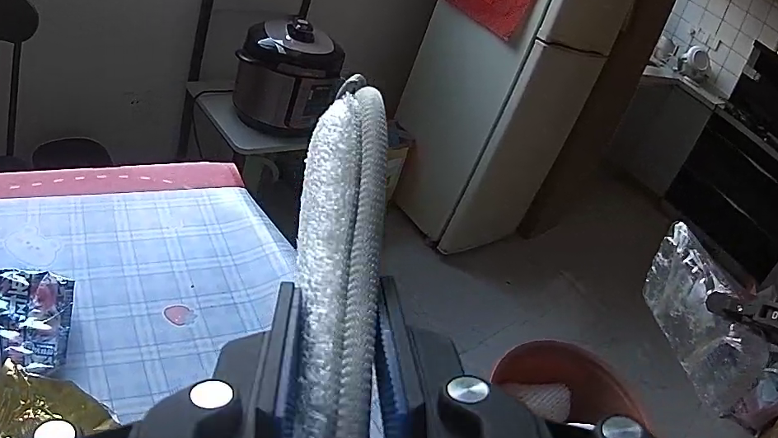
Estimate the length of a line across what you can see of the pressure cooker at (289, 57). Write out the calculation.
Physical span ≈ 31.5 cm
Edges: (285, 134), (292, 16)
Span in pixels = √((292 - 285)² + (134 - 16)²) = 118 px
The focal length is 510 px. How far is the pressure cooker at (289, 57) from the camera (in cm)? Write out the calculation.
Depth = focal length · physical span / span in pixels = 510 · 31.5 / 118 = 136.1 cm
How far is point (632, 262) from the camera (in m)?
2.220
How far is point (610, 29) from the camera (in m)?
1.539
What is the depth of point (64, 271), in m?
0.448
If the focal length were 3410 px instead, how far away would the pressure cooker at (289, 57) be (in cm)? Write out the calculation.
Depth = focal length · physical span / span in pixels = 3410 · 31.5 / 118 = 910.3 cm
